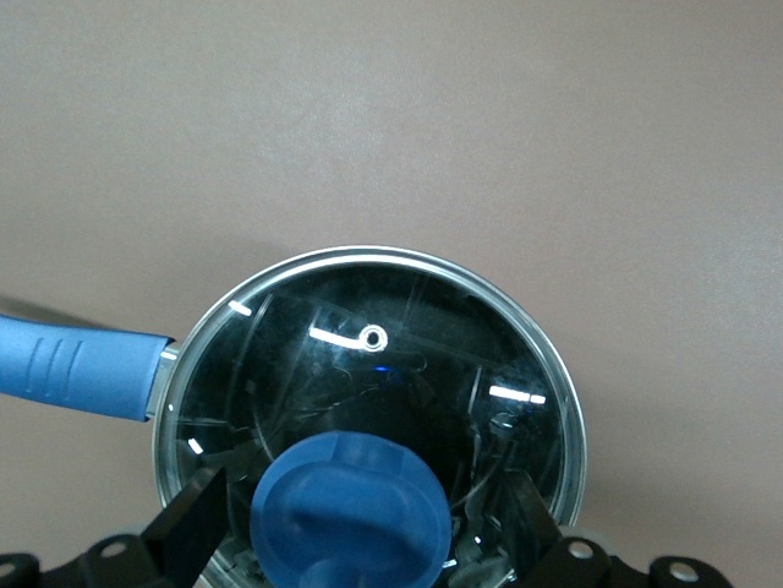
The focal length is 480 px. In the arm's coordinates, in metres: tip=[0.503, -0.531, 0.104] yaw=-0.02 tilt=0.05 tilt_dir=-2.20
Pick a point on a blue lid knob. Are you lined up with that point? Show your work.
Blue lid knob: at (351, 491)
Where the gripper would land: (365, 478)
Offset right in the image: about -0.001 m
Offset up in the image: about 0.011 m (as if seen from straight overhead; perspective puts the point's pixel below the landing spot)
Image right, in the arm's axes = (cos(yaw), sin(yaw)) = (cos(-0.02), sin(-0.02)) = (1.000, -0.020)
Image up, in the arm's axes = (-sin(yaw), cos(yaw)) = (0.020, 1.000)
Move = offset right * image right + offset up * image up = -0.001 * (1.000, -0.020) + 0.011 * (0.020, 1.000) = (-0.001, 0.011) m
New position = tip + move = (0.503, -0.531) + (-0.001, 0.011) = (0.502, -0.520) m
Length of the move = sqrt((-0.001)^2 + 0.011^2) = 0.011 m
Lined up (within 0.02 m)? 0.011 < 0.02, so yes
